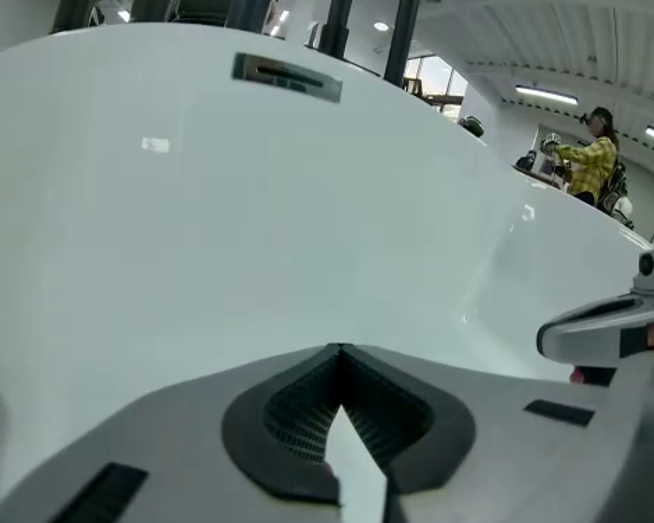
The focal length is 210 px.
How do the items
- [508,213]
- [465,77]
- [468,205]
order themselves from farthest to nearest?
[465,77] → [508,213] → [468,205]

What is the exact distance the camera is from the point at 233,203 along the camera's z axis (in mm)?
183

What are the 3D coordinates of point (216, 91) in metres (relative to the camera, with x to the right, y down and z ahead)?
(-0.094, -0.139, 0.131)

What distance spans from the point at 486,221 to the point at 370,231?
0.364 meters

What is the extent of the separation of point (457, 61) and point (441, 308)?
4750 mm

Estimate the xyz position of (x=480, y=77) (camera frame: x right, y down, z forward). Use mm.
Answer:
(3158, -3738, 2733)

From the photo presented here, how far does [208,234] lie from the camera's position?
0.607 ft

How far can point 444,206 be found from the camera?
0.331 meters

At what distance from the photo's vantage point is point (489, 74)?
7.753ft

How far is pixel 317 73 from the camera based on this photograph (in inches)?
6.19

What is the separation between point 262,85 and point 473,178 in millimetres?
400

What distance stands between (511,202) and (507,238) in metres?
0.105

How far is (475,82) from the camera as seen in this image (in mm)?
2868

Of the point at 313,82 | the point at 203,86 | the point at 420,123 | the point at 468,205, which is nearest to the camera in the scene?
the point at 203,86

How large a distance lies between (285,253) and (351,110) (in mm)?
174

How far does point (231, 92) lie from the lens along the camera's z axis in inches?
5.40

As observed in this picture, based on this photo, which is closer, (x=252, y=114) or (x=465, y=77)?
(x=252, y=114)

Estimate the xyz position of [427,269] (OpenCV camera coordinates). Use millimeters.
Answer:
(197, 17, 385)

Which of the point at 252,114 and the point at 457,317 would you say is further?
the point at 457,317

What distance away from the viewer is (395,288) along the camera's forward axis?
1.194 ft

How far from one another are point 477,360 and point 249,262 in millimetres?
575

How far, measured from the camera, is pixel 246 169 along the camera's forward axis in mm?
174
